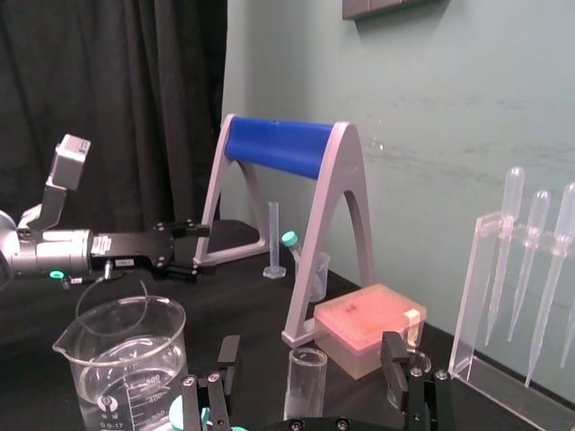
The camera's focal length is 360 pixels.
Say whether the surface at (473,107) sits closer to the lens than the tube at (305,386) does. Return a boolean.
False

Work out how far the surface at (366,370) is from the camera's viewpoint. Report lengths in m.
0.399

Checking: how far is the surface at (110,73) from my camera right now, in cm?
106.1

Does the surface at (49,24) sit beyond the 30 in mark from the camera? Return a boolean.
True

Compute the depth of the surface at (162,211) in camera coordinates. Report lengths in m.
1.095

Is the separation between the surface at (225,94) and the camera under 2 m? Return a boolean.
True

